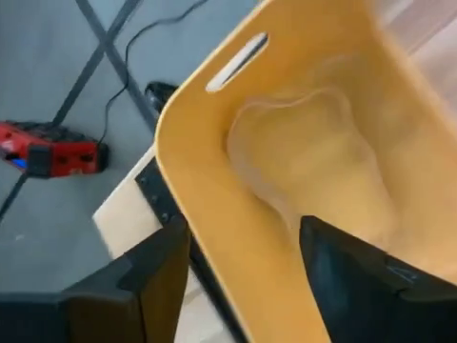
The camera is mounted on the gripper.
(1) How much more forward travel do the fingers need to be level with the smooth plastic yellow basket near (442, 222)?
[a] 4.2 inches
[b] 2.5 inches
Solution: [b] 2.5 inches
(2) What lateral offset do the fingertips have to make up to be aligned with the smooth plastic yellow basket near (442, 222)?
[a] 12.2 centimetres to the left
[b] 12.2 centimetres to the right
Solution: [b] 12.2 centimetres to the right
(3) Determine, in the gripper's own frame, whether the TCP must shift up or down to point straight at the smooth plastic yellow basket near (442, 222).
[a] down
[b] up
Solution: [a] down
